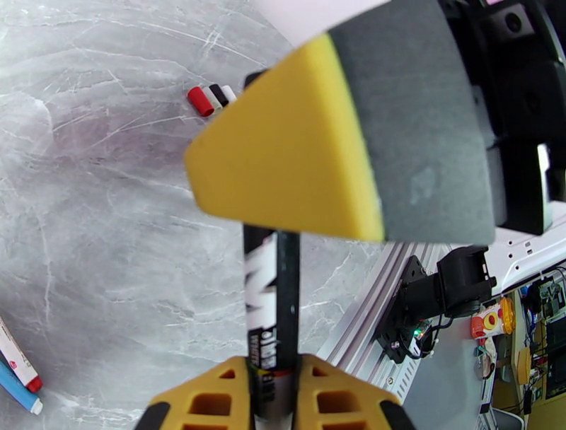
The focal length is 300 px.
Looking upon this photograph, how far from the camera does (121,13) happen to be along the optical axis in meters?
0.310

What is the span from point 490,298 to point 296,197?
1.194 feet

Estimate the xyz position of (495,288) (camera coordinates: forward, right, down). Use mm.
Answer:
(277, 266, 80)

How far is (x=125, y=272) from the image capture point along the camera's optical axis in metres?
0.209

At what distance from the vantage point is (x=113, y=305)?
0.192 meters

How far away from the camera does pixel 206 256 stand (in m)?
0.260

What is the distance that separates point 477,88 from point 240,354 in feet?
0.825

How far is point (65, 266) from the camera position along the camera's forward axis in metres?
0.179

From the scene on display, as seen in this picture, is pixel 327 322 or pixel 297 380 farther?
pixel 327 322

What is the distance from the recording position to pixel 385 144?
4.2 centimetres

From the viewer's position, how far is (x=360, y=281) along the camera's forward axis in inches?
14.63

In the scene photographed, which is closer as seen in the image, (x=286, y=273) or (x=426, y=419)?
(x=286, y=273)

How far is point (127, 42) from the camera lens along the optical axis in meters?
0.298

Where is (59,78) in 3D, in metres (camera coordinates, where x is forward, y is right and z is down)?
(0.222, -0.238, -0.159)

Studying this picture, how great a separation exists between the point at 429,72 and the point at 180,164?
0.272 meters

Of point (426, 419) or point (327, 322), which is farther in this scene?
point (426, 419)

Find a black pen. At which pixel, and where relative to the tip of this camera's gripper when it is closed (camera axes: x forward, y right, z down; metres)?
(273,283), offset (-0.017, -0.003, -0.033)

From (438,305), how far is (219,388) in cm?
37.3
